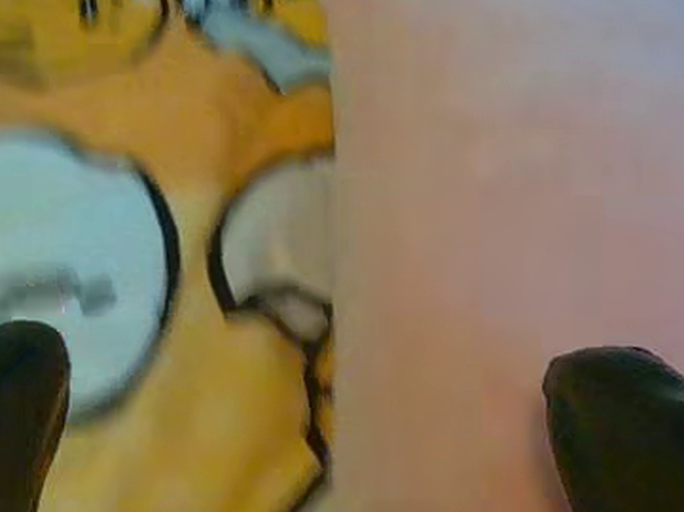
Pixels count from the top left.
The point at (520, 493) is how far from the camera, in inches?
4.2
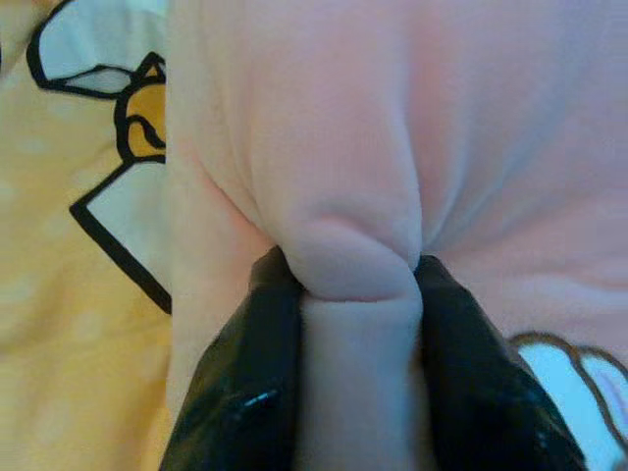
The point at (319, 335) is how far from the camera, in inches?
2.7
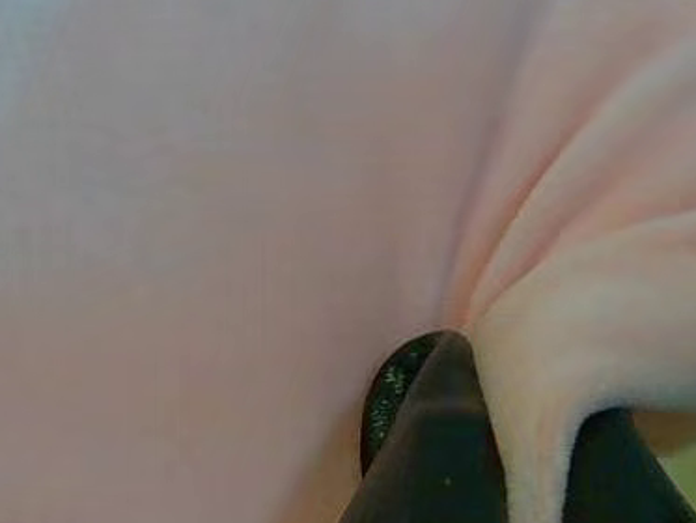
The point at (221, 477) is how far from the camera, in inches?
3.6
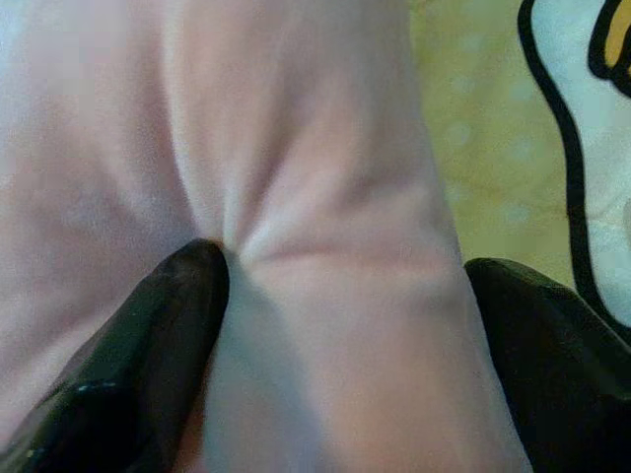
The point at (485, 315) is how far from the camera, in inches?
3.5
